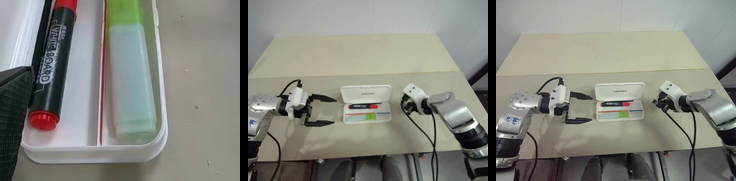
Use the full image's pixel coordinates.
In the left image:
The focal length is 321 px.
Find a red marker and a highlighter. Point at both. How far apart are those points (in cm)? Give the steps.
Red marker: pixel (55, 58), depth ≈ 20.0 cm
Highlighter: pixel (127, 66), depth ≈ 20.7 cm
Offset across the image ≈ 4.6 cm
Depth offset = 20.7 − 20.0 = 0.7 cm
Total distance = √(offset across the image² + depth offset²) = √(4.6² + 0.7²) = 4.7 cm
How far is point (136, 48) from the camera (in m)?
0.213
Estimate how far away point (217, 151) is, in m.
0.177
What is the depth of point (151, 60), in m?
0.215
